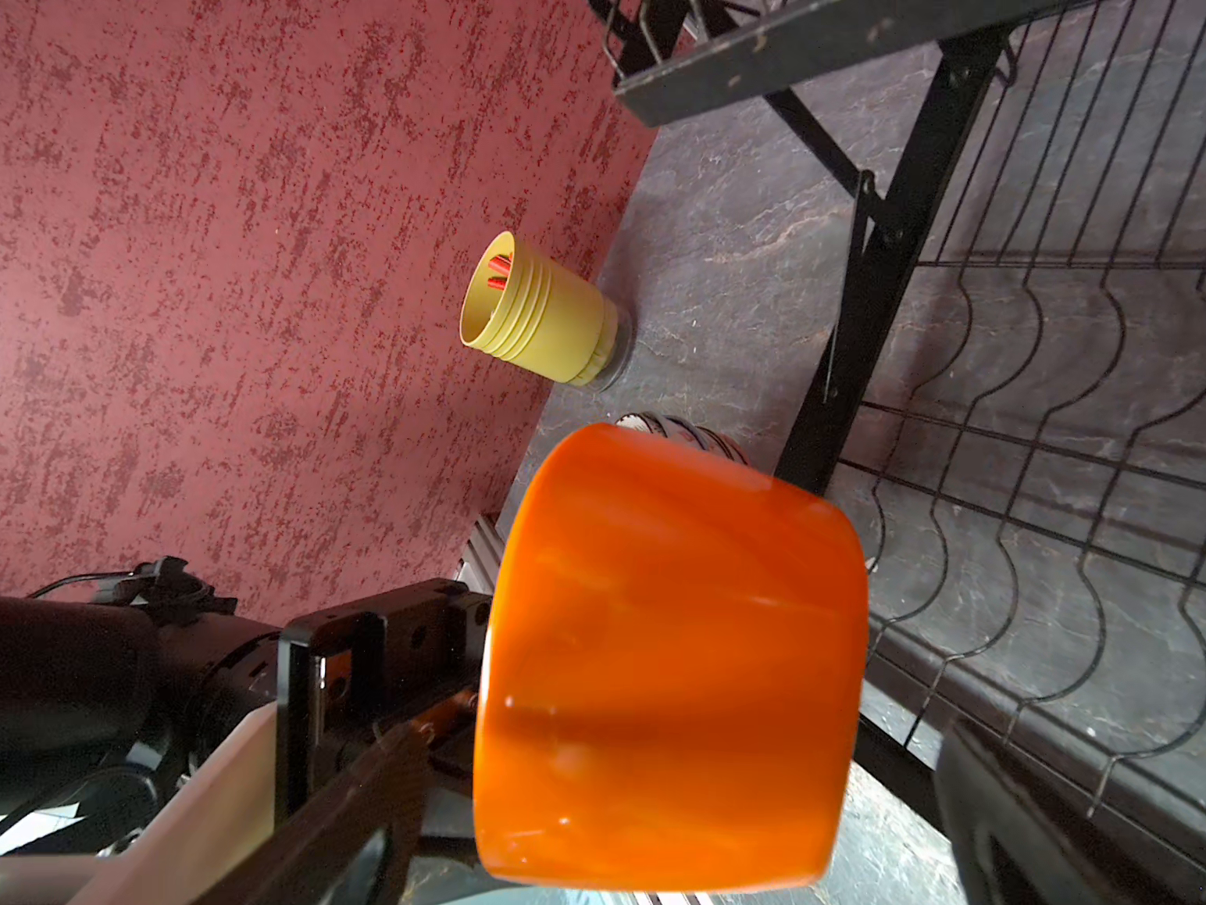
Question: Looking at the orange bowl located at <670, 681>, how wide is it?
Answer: 77 millimetres

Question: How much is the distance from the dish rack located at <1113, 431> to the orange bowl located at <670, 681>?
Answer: 254 millimetres

